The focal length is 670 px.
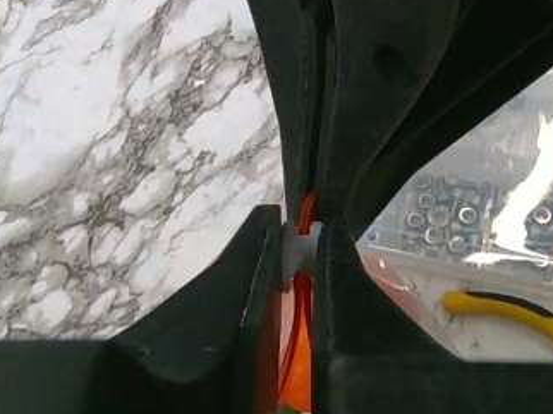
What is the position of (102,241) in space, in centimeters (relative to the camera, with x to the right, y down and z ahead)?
(-11.0, 2.1, 43.9)

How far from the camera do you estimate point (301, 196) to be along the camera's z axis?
0.15 m

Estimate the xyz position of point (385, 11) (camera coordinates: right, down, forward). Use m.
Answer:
(0.014, -0.026, 0.086)

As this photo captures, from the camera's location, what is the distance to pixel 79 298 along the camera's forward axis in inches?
16.88

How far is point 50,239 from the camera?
1.474ft

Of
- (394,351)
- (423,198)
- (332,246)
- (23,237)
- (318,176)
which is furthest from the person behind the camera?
(23,237)

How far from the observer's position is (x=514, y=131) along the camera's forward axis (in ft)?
1.27

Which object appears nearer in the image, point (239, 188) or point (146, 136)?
point (239, 188)

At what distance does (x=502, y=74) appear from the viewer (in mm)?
140

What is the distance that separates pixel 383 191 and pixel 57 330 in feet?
1.05

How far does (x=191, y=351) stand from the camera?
0.253 feet

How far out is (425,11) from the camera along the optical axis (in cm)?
8.0

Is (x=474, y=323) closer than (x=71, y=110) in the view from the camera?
Yes

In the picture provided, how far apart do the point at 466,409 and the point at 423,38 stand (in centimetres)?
6.5

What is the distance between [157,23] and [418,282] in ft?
0.89

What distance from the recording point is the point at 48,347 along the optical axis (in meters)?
0.04

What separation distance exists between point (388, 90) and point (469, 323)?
0.28 m

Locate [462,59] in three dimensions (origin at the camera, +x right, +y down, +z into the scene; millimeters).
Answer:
(37, -29, 128)

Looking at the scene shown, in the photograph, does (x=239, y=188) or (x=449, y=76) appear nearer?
(x=449, y=76)

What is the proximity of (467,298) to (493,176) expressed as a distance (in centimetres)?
7.6

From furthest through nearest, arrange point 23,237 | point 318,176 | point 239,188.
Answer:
point 23,237, point 239,188, point 318,176

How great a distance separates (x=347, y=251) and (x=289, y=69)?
1.37 inches

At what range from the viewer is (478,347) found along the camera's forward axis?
357 mm
